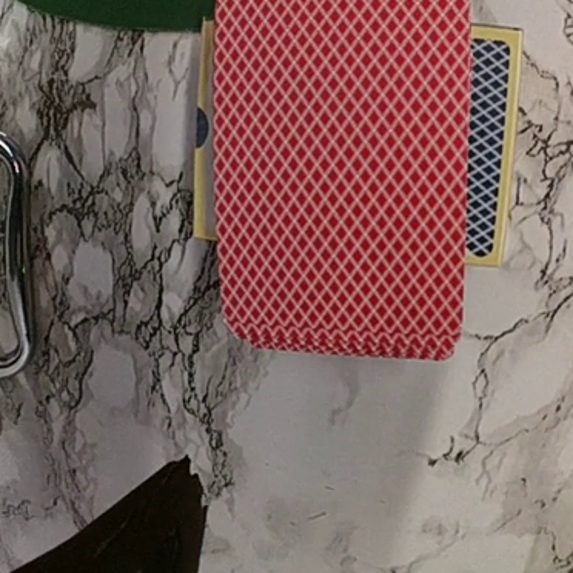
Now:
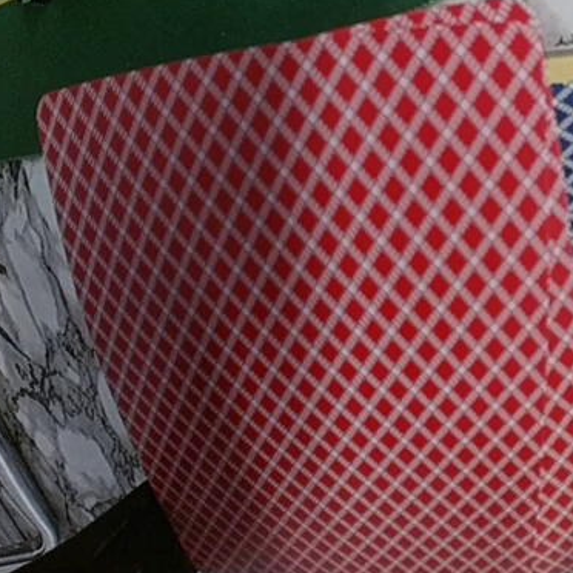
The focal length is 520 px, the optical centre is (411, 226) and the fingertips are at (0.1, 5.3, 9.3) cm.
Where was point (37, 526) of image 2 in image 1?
[20, 338]
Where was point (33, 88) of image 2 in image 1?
out of view
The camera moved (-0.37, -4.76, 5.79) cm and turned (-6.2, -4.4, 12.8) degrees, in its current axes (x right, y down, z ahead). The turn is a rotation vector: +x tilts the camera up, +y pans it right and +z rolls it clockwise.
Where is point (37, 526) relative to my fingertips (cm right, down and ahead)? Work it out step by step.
In image 1: (20, 338)
Lens distortion: too large to triangulate
Depth by eye ~ 13.2 cm
Right of the camera ~ -13.5 cm
Down from the camera ~ 10.8 cm
Offset = (right, down, depth) - fingertips = (-13.5, 10.8, 13.2) - (0.1, 5.3, 9.3) = (-13.6, 5.5, 3.9) cm
Between the fingers? no
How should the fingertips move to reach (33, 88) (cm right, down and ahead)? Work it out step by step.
In image 1: out of view, so can't triangulate
Depth by eye ~ 9.0 cm
Right of the camera ~ -8.3 cm
Down from the camera ~ -3.0 cm
Offset = (right, down, depth) - fingertips = (-8.3, -3.0, 9.0) - (0.1, 5.3, 9.3) = (-8.4, -8.3, -0.3) cm
Between the fingers? no
